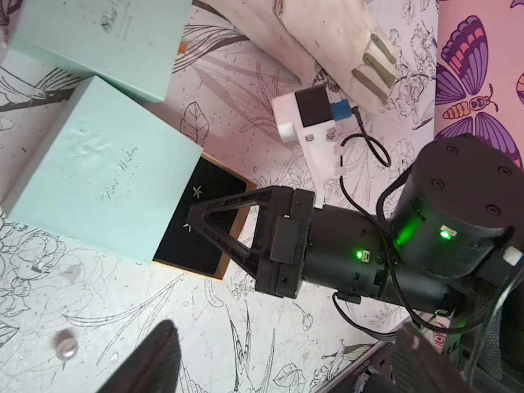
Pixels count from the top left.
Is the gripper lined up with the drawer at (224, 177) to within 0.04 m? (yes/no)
no
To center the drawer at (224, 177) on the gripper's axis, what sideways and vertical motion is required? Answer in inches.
2.3 in to the left / 2.5 in down
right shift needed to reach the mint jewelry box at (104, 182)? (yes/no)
no
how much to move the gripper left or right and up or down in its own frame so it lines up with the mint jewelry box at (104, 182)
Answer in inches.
4.8 in to the left / 1.0 in down
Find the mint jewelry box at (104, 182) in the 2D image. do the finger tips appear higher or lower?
lower
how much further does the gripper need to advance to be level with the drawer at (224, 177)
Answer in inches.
about 7.8 in
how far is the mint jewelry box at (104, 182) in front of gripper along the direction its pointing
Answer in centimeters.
about 12.4 cm
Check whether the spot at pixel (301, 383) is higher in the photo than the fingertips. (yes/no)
no
